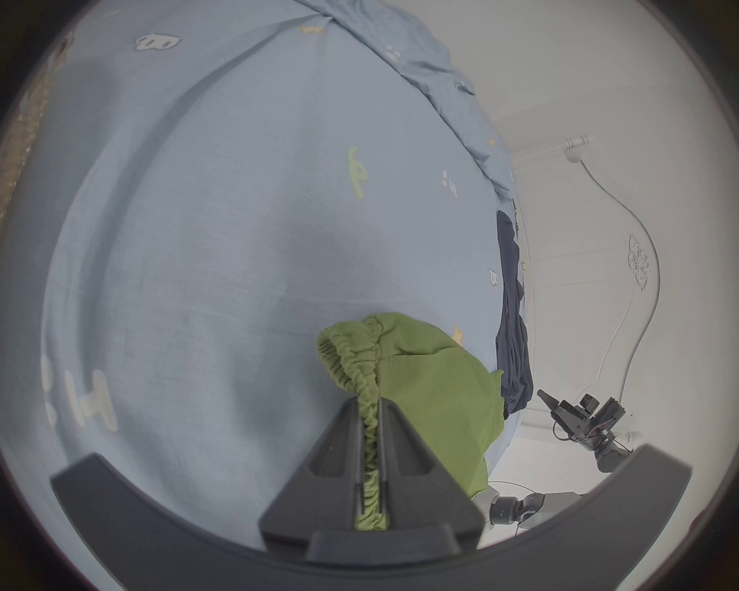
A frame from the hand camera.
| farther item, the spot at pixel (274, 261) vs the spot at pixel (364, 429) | spot at pixel (274, 261) |
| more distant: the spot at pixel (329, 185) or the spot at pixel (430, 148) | spot at pixel (430, 148) |
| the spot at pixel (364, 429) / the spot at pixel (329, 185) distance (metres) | 0.149 |
